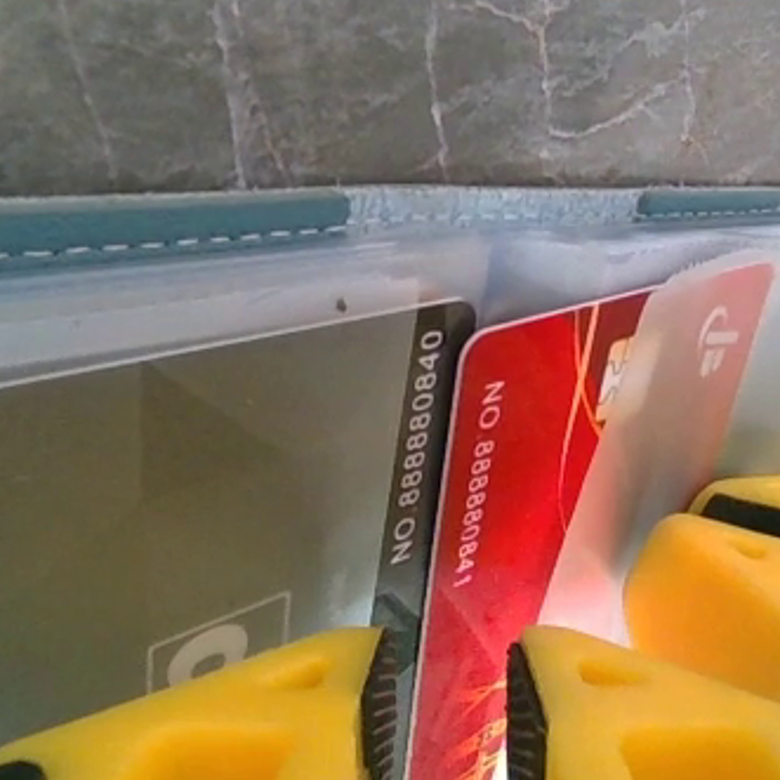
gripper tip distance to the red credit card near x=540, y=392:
3.1 cm
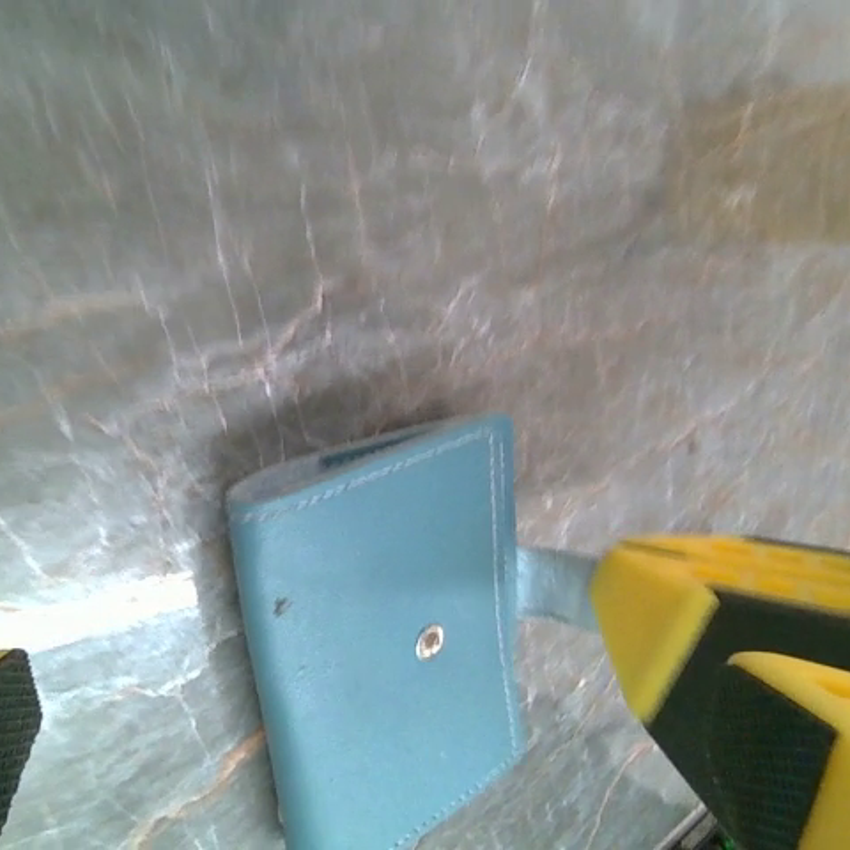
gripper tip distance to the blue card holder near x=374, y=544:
5.9 cm
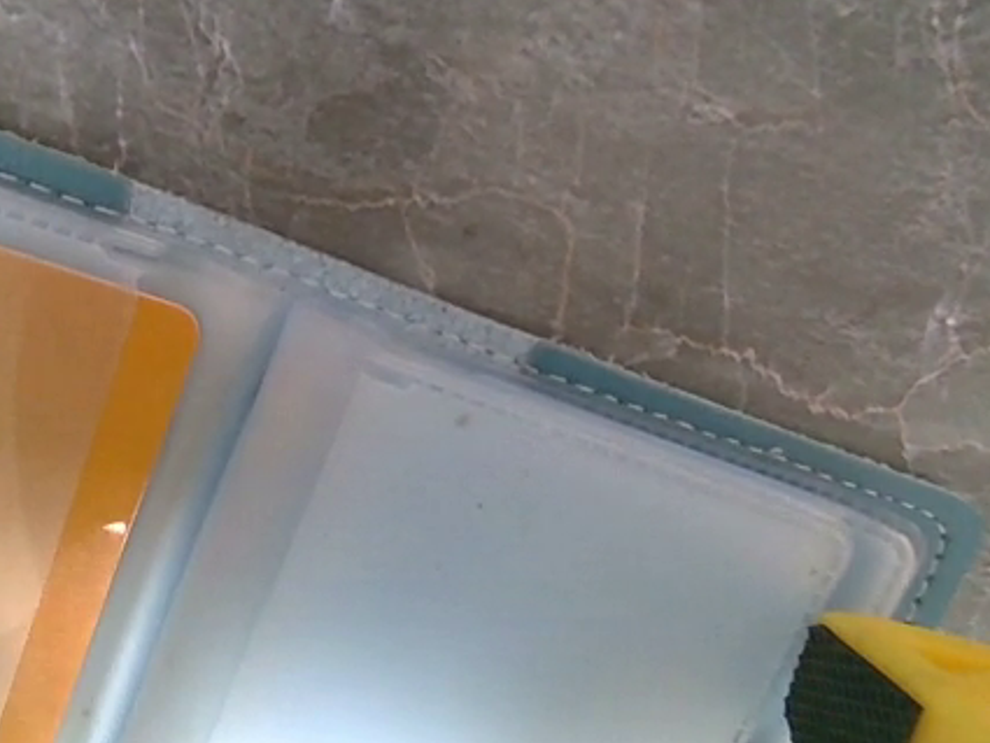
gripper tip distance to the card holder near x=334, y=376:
2.9 cm
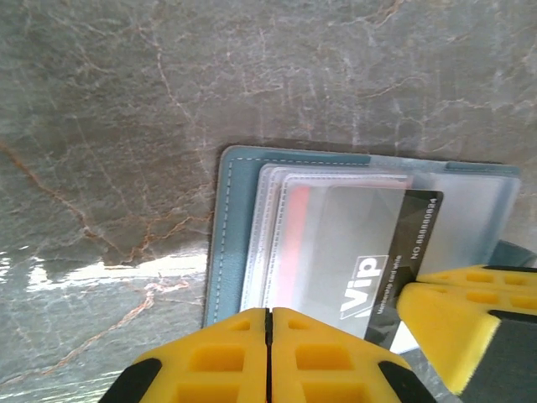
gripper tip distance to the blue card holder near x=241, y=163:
5.0 cm
